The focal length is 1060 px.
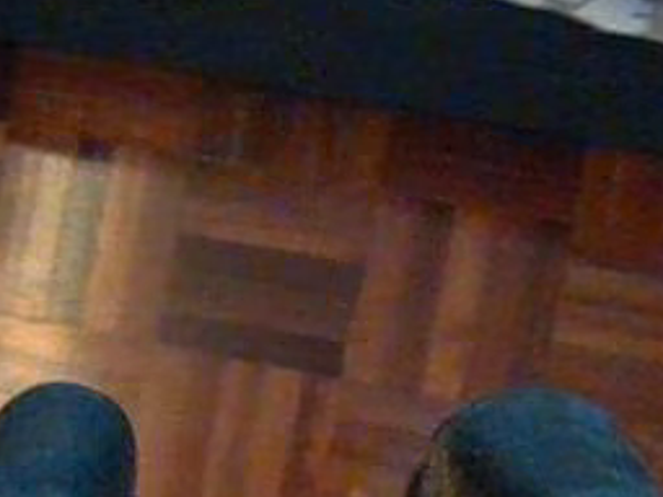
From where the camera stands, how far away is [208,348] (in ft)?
2.243

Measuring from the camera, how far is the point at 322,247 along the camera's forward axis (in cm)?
69.5

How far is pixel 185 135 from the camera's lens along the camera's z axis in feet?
2.299

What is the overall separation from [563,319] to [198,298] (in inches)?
9.37

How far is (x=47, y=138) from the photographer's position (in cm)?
70.0

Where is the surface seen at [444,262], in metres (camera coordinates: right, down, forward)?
(0.071, 0.011, 0.697)

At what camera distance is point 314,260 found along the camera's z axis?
69.3cm

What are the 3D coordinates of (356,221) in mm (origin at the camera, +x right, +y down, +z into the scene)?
(14, -16, 698)

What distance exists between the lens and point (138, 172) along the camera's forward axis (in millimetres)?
697

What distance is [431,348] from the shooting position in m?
0.689

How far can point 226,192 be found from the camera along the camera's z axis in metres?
0.696

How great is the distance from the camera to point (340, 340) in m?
0.687

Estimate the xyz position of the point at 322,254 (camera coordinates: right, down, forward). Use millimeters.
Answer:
(-8, 5, 694)

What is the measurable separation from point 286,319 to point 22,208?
194 mm
